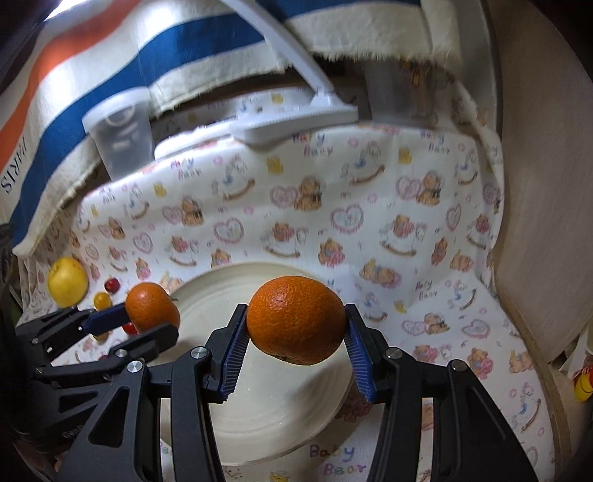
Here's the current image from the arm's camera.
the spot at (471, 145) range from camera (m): 0.183
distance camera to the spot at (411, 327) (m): 0.202
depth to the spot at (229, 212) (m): 0.237
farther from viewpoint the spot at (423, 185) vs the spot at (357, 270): spot at (357, 270)
